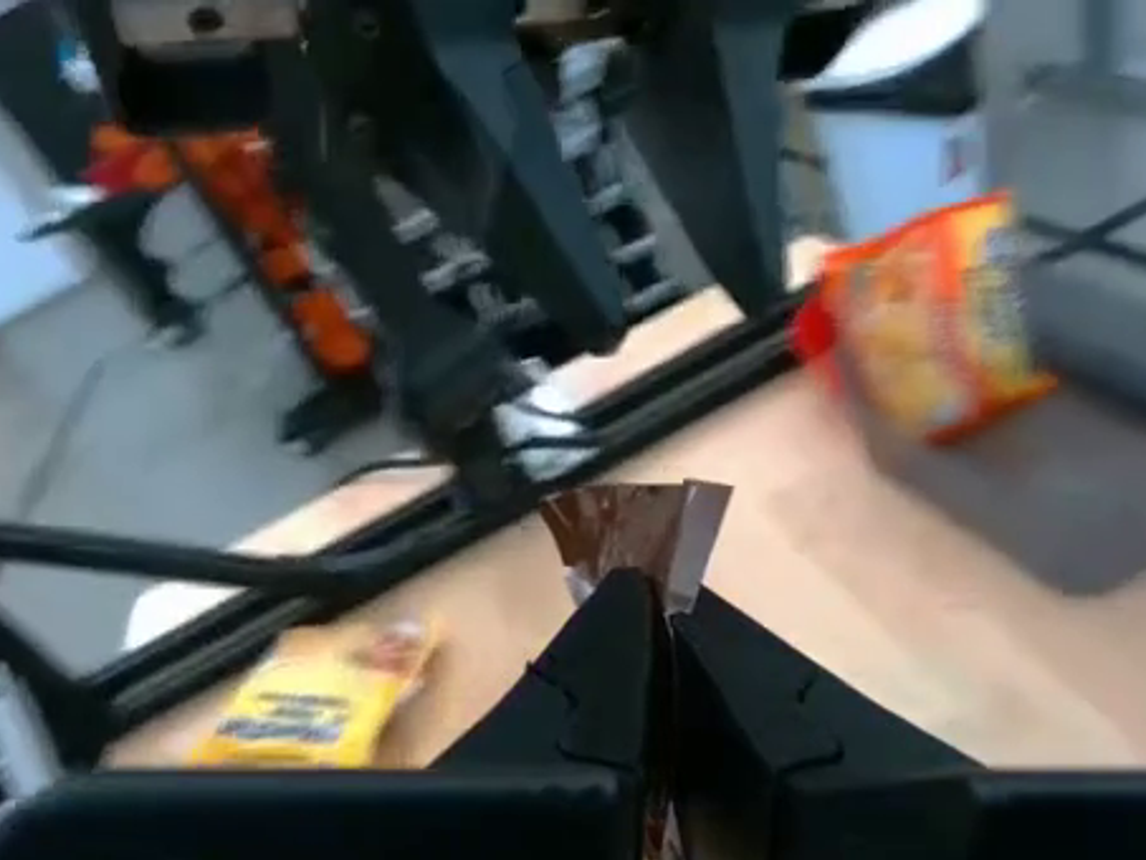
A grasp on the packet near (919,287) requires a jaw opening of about 4 in.
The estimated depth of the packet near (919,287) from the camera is 19 in.
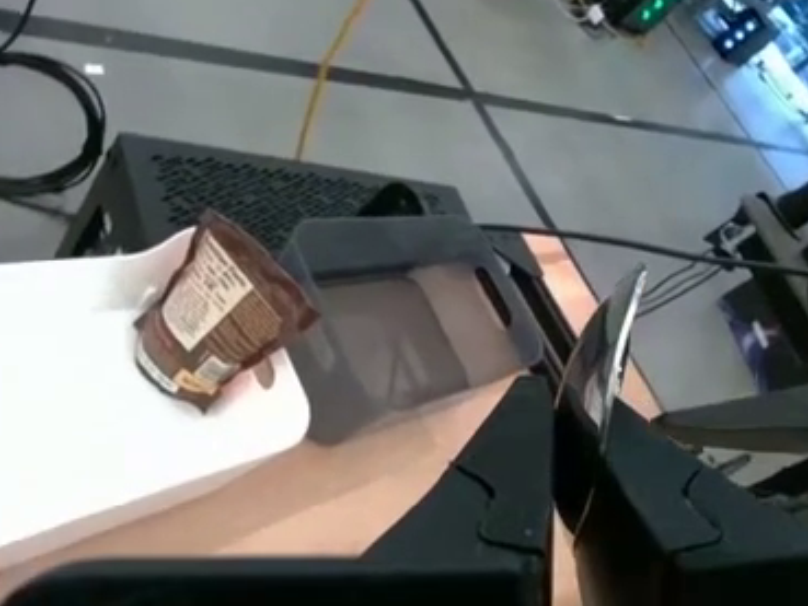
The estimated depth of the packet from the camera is 15 in.
